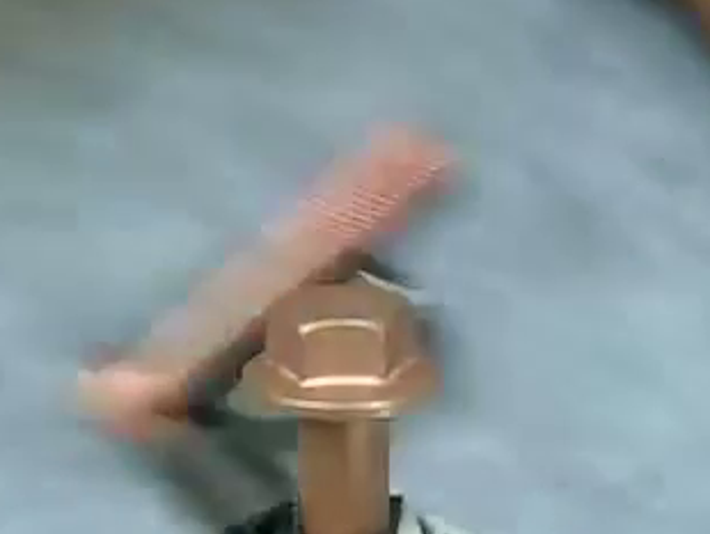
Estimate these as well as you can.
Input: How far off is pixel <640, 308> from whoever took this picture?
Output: 177 millimetres
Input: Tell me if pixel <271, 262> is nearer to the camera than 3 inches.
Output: no
